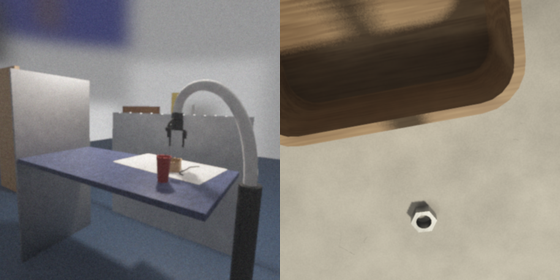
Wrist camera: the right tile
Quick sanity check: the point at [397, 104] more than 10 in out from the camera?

Nope

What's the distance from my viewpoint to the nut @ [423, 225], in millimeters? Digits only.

237

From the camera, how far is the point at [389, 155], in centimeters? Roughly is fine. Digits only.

22

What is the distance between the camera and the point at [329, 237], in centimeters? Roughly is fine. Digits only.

24

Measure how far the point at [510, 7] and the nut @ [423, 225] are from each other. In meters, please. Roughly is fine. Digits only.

0.13

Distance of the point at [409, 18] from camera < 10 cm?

Nope

